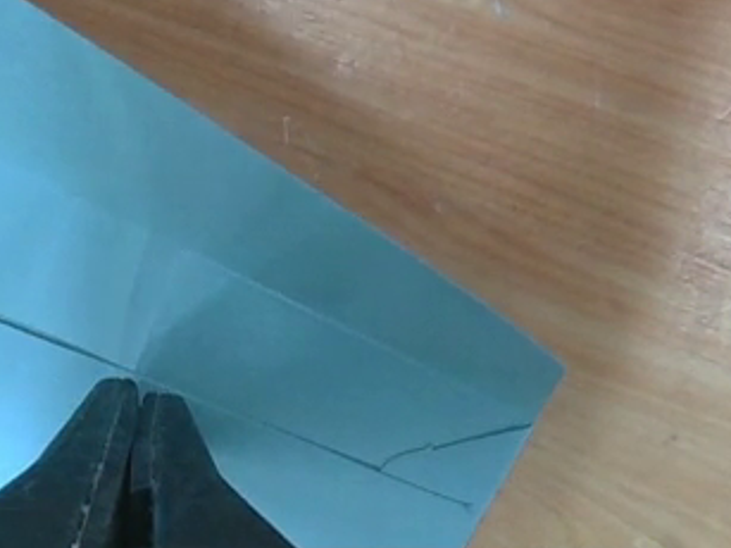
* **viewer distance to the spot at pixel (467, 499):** 13.9 centimeters.
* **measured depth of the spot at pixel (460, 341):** 13.4 centimeters.
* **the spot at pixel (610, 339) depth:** 13.3 centimeters.
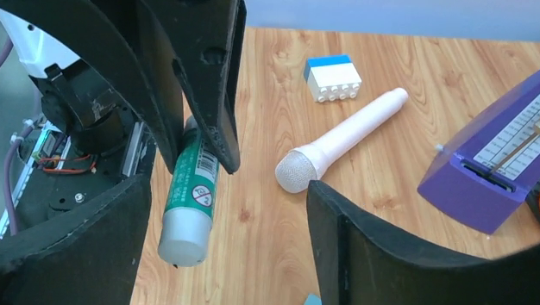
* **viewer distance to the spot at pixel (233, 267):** 39.4 centimeters.
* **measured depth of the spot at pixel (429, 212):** 45.5 centimeters.
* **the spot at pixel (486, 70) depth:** 61.2 centimeters.
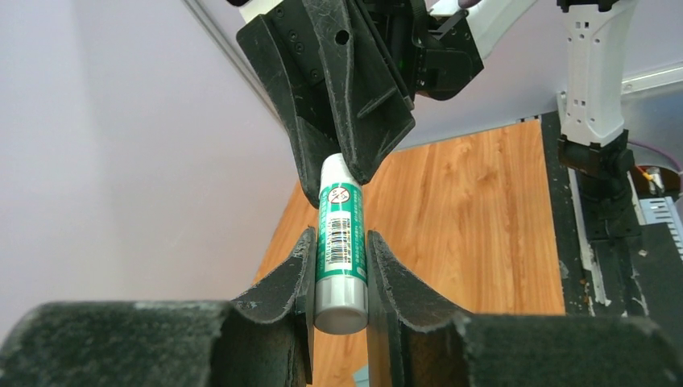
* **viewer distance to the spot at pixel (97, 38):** 67.7 centimeters.
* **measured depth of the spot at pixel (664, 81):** 68.5 centimeters.
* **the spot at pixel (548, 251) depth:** 58.2 centimeters.
